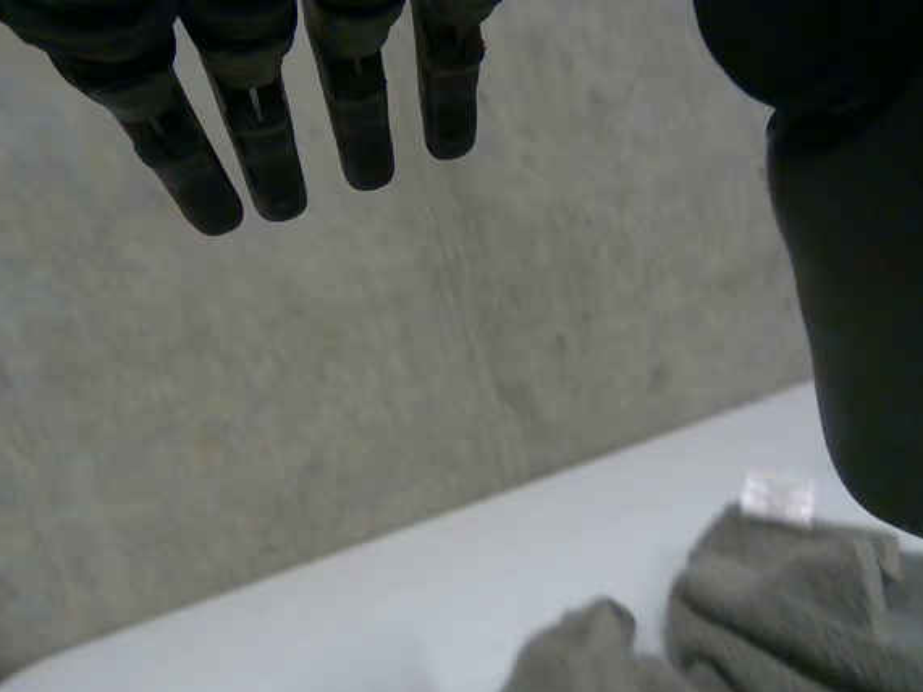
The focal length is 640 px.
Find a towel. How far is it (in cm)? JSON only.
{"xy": [789, 649], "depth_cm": 36.0}
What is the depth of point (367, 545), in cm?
69.2
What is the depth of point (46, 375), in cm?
59.8
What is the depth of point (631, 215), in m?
0.728
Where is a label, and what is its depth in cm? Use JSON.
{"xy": [776, 497], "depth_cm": 44.9}
